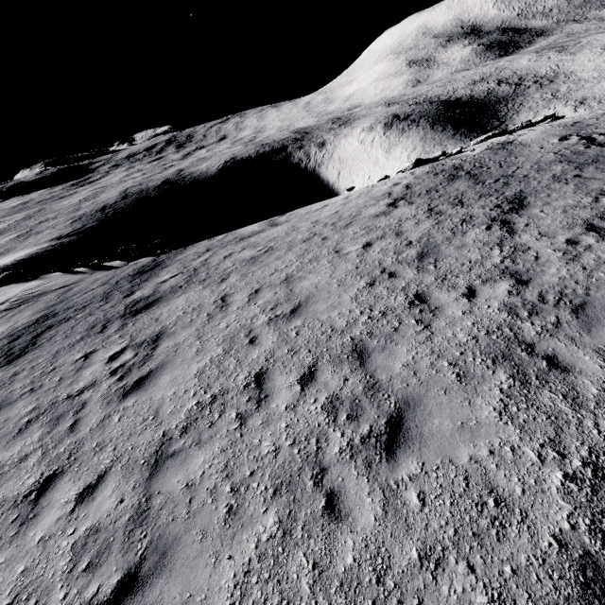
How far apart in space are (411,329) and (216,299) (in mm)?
6059

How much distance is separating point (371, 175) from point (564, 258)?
73562 mm

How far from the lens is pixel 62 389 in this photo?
25.0ft

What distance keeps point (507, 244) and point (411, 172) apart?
38.3 feet

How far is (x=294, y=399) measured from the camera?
5.57 m

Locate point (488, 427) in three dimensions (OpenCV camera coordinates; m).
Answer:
(2.64, 1.78, 4.29)

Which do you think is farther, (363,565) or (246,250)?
(246,250)

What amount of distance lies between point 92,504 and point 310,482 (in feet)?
11.7

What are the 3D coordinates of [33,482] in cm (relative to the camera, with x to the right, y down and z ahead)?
(-486, 325, 546)

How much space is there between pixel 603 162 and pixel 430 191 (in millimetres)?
5831

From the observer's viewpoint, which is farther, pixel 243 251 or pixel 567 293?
pixel 243 251

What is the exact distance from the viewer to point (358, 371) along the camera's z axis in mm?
5723

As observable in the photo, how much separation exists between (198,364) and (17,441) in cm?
398

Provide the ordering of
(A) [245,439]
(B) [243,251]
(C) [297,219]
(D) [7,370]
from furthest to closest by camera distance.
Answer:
(C) [297,219]
(B) [243,251]
(D) [7,370]
(A) [245,439]

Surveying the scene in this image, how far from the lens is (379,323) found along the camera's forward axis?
672cm

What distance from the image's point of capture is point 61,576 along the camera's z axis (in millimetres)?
4070

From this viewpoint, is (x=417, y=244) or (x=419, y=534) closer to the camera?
(x=419, y=534)

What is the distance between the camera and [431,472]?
4000mm

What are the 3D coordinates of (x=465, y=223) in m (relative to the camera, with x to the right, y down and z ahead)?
(5.23, -2.53, 9.71)

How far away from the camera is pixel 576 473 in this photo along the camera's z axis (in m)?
3.61

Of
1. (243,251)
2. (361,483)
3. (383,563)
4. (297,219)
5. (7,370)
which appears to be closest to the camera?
(383,563)

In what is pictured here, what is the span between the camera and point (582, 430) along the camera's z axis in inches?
156

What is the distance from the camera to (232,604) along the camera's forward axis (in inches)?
134
